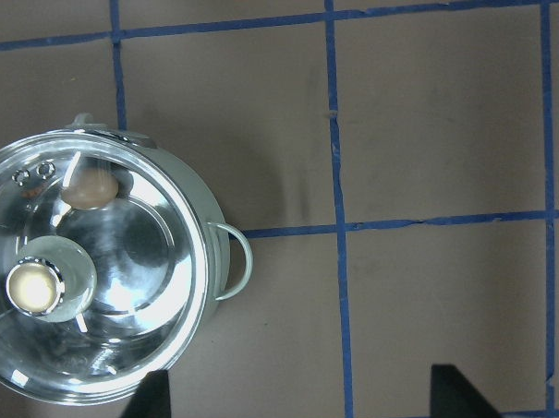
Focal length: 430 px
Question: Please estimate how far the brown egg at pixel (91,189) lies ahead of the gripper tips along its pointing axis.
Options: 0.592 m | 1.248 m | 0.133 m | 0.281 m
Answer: 0.281 m

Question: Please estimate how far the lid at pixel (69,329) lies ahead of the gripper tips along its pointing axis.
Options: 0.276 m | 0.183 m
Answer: 0.276 m

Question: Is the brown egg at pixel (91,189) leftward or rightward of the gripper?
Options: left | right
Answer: left

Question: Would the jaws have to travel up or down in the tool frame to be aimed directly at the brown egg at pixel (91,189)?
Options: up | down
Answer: up

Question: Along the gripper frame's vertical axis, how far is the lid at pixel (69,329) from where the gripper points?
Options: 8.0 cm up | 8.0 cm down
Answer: 8.0 cm down

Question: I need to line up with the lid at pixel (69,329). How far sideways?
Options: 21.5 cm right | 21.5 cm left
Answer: 21.5 cm left

